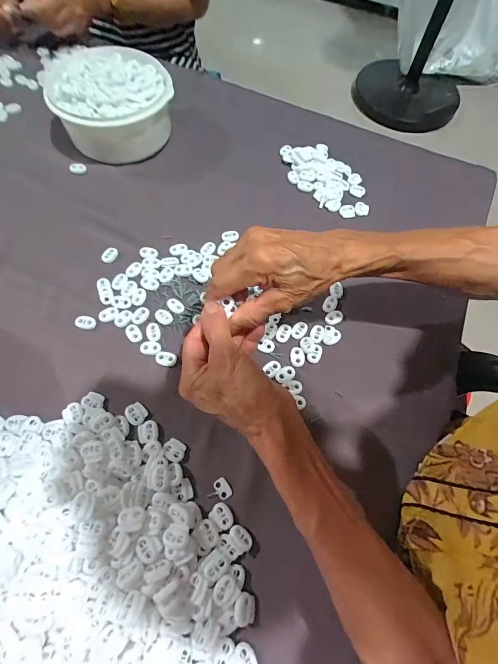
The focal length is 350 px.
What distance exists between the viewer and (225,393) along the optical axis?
24.6 centimetres

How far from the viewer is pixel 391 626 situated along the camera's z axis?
20.9 centimetres

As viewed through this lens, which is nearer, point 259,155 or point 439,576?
point 439,576

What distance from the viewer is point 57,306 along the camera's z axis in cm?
39.9

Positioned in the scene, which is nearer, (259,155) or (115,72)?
(115,72)

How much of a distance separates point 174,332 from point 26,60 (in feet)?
1.824

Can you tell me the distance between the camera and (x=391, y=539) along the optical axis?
30.7cm

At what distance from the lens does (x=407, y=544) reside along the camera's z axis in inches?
10.99

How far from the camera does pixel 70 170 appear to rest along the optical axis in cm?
48.2

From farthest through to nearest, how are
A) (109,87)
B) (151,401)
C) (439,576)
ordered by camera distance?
1. (109,87)
2. (151,401)
3. (439,576)

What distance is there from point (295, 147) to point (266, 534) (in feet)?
1.657

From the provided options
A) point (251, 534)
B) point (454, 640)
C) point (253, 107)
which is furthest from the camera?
point (253, 107)

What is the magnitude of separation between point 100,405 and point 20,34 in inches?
26.40

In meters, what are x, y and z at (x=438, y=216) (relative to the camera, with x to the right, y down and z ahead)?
(0.343, -0.209, 0.630)

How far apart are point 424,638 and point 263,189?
1.827 feet

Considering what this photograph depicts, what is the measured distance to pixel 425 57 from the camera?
133.3cm

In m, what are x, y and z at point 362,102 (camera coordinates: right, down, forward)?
(0.451, -0.915, 1.388)

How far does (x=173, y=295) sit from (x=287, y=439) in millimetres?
239

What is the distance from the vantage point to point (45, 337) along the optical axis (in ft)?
1.262

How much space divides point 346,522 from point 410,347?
0.758 ft

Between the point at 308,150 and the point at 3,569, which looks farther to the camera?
the point at 308,150

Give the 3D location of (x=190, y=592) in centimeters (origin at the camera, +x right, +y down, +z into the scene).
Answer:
(-4.7, 20.8, 27.9)

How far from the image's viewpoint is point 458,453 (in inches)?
11.74
